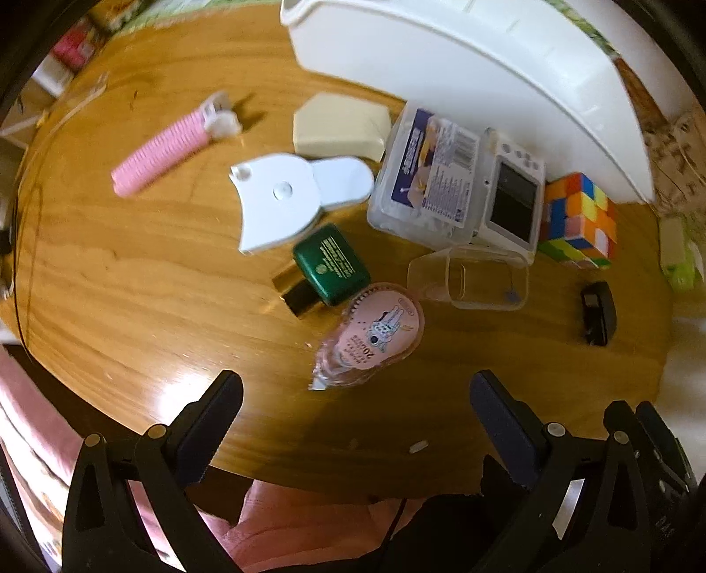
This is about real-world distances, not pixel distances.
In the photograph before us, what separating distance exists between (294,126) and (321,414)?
0.181 meters

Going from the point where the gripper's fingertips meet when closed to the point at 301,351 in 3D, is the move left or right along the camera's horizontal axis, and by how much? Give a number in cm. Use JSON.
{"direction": "left", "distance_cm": 3.2}

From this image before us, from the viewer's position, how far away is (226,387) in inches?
3.46

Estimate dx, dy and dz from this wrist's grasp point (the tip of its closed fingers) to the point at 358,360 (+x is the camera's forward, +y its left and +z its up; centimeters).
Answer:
(1.8, -0.3, -0.2)

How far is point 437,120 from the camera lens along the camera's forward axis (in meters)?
0.135

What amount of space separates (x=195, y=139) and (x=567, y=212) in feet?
0.856

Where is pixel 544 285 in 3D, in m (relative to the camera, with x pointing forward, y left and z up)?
(0.183, -0.156, 0.008)

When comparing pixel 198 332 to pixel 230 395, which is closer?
pixel 230 395

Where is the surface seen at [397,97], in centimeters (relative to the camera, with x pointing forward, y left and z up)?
(16.0, -3.3, 14.7)

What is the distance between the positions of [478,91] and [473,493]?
12.61 inches

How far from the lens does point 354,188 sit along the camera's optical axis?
0.147 m

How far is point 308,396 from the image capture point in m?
0.164

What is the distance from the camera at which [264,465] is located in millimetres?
162

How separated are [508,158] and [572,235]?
70 mm

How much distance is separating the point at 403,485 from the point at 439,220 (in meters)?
0.195

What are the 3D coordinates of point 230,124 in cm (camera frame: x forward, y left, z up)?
(13.9, 8.1, 11.3)

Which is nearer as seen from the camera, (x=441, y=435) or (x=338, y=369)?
(x=338, y=369)

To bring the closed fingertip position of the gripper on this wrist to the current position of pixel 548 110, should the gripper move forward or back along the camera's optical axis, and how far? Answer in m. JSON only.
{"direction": "back", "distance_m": 0.027}

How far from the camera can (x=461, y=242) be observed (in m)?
0.147

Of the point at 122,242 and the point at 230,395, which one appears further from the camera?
the point at 122,242

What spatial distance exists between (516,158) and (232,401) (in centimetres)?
22.2

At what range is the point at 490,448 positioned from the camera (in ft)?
0.598

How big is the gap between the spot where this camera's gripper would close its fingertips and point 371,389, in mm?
48

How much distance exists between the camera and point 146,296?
0.150 m

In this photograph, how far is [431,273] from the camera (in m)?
0.156
